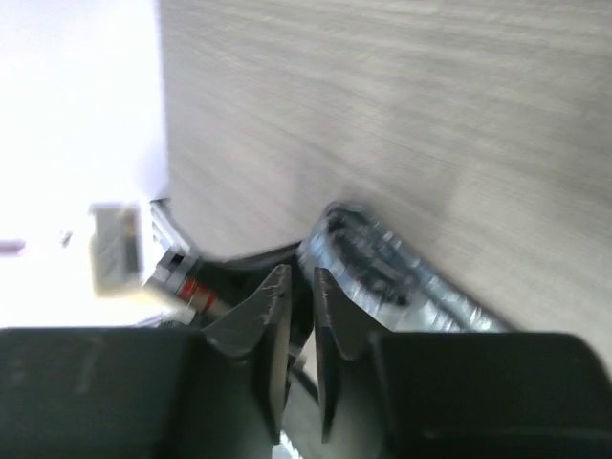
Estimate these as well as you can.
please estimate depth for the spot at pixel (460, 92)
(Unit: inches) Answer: The depth is 7.5 inches.
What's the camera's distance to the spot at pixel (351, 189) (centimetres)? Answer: I'd say 26.9 centimetres.
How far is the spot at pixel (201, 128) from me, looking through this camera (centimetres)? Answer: 42.7 centimetres, roughly.
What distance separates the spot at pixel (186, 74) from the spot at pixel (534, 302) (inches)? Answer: ~15.9 inches
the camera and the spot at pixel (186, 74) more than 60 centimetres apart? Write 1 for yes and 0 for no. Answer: 0
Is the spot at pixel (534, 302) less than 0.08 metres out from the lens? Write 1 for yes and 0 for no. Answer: 0
